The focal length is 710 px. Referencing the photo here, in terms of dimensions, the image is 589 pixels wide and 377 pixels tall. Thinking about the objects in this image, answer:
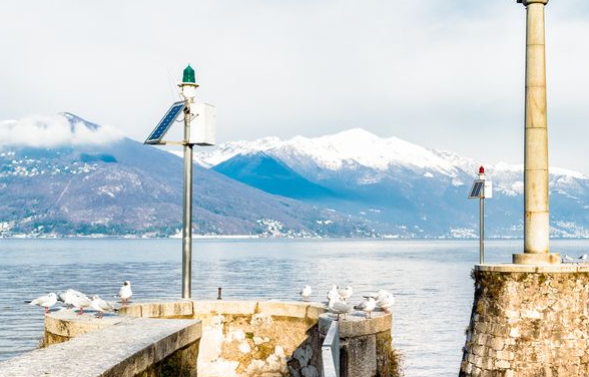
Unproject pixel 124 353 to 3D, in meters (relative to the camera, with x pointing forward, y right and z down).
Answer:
(8.29, -1.94, 1.90)

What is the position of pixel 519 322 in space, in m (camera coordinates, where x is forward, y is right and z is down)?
(22.03, 7.14, 4.25)

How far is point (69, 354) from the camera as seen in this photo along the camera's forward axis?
8222mm

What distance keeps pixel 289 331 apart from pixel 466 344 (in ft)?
36.6

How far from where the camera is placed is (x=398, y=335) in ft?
177

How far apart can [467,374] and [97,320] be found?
15.1 m

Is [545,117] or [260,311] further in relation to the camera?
[545,117]

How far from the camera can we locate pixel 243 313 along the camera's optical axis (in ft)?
49.5

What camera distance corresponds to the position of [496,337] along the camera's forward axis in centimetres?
2241

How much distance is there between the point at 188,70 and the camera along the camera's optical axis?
1581 centimetres

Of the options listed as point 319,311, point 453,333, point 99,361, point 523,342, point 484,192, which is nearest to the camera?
point 99,361

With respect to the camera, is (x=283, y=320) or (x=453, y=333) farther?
(x=453, y=333)

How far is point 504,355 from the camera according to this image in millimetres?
22271

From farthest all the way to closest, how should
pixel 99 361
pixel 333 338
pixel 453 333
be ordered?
pixel 453 333 > pixel 333 338 > pixel 99 361

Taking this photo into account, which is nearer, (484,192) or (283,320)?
(283,320)

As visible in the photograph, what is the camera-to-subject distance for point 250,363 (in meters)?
15.0

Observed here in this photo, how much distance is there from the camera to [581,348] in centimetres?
2203

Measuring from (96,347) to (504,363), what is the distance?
54.6ft

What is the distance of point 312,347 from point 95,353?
22.9 feet

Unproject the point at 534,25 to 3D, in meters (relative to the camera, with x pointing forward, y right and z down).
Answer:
(23.57, 8.10, -5.49)

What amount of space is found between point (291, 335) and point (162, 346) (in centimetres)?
569

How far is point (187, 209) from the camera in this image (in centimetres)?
1483

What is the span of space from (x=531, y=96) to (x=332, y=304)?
42.6ft
